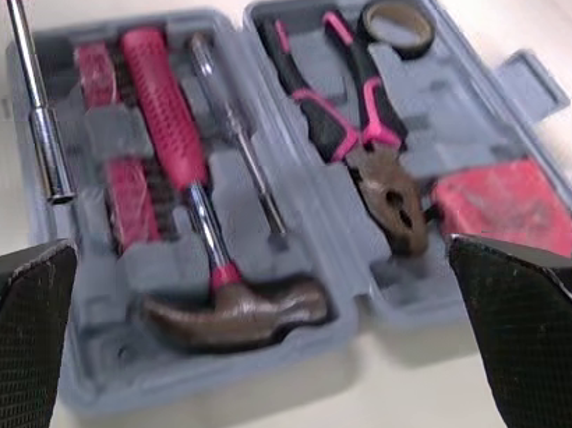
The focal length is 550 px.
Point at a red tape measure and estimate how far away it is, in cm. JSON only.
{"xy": [507, 204], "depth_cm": 24.3}
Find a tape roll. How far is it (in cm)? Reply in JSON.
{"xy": [391, 20], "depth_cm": 31.9}
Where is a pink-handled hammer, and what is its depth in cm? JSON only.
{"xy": [187, 169], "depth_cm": 25.1}
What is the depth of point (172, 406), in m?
0.20
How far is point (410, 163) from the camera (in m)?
0.26
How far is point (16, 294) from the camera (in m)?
0.07
